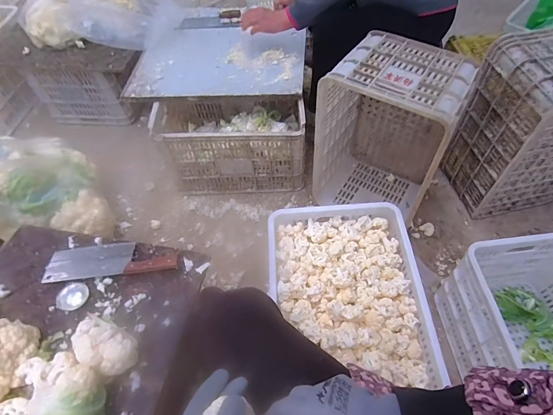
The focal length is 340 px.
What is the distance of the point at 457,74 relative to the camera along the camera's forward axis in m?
0.891

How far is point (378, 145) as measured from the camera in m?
1.313

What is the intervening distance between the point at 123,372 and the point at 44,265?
1.223 feet

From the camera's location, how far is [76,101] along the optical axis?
1575mm

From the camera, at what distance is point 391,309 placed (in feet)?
2.510

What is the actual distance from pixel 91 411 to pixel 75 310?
256mm

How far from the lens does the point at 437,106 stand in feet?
2.641

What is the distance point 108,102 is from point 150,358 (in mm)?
1228

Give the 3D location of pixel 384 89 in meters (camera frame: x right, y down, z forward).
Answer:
(0.272, -0.292, 0.837)

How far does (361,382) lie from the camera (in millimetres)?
474

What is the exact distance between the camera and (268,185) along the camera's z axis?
1333 millimetres

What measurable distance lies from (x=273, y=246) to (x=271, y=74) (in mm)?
690

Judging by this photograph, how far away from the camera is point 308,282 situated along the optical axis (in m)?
0.824

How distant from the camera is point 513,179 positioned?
1.052 meters

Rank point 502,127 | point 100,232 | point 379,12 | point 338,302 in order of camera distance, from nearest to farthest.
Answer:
point 338,302 < point 502,127 < point 100,232 < point 379,12

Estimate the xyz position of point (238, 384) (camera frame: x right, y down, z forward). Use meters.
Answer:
(-0.045, 0.215, 0.397)

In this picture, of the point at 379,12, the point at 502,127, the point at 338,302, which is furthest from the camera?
the point at 379,12

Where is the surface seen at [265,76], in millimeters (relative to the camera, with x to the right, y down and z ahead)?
(-31, -458, 1232)

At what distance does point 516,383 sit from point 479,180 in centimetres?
96.7

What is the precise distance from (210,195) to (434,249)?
2.834ft

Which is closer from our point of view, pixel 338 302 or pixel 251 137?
pixel 338 302

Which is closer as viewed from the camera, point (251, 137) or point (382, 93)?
point (382, 93)

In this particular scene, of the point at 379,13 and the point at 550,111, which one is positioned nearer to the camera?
the point at 550,111
